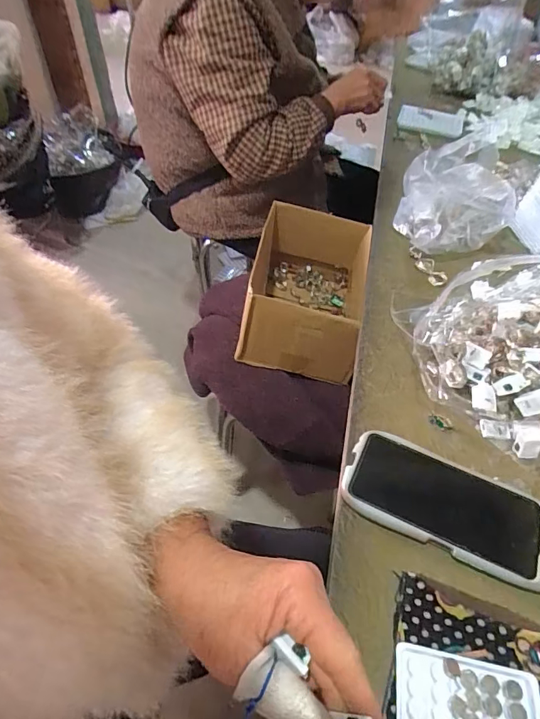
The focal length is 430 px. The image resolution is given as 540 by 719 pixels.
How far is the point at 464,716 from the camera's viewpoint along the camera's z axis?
283 millimetres

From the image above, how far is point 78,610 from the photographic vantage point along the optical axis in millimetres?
194

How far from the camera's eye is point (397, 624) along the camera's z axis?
326 mm

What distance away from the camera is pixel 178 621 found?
0.23 meters

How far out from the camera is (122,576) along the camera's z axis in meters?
0.21

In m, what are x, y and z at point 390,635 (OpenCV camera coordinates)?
(0.091, 0.207, 0.322)

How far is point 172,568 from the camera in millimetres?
240

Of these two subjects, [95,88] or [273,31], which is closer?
[273,31]

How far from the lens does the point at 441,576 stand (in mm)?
351

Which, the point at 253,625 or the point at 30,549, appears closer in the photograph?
the point at 30,549

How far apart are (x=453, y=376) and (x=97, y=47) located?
218.9 centimetres

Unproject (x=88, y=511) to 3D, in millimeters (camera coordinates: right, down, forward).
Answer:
(-87, 73, 205)

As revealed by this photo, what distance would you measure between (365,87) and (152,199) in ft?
1.69

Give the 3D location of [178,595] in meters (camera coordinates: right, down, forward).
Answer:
(-0.049, 0.127, 0.231)

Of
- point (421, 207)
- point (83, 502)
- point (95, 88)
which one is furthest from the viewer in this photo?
point (95, 88)

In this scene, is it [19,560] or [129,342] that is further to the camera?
[129,342]

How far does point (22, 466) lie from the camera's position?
181 millimetres

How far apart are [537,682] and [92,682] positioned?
0.956ft

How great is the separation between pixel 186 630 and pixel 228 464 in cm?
10.5

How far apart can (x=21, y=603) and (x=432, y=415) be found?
15.02 inches

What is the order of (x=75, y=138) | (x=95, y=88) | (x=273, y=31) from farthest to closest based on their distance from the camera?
(x=95, y=88) → (x=75, y=138) → (x=273, y=31)

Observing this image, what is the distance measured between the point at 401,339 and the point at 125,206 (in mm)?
1555

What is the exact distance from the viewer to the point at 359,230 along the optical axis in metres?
0.80
